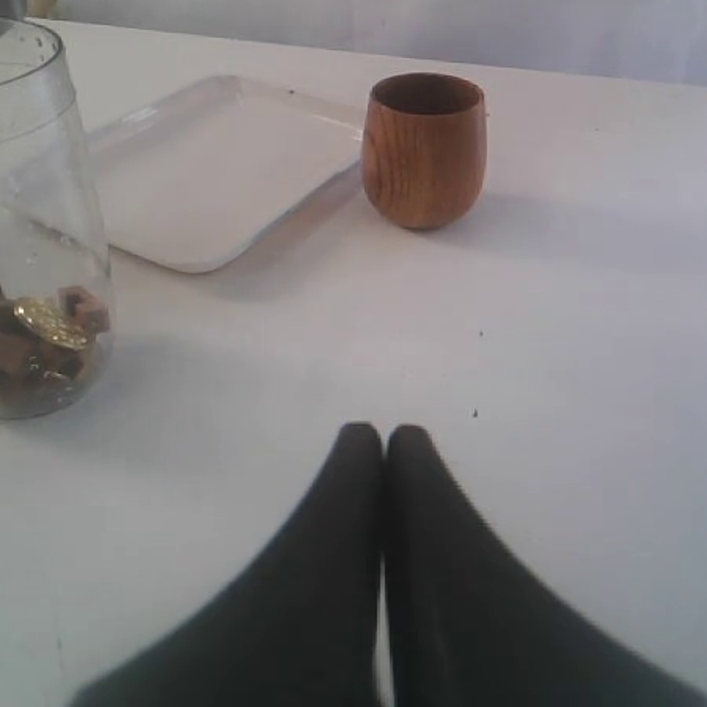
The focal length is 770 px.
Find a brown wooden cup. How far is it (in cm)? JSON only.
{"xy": [423, 148], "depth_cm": 43.4}
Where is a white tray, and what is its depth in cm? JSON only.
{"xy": [212, 173], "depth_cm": 52.3}
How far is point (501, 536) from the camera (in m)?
0.294
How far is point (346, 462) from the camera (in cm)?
10.3
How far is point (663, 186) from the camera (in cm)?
53.1
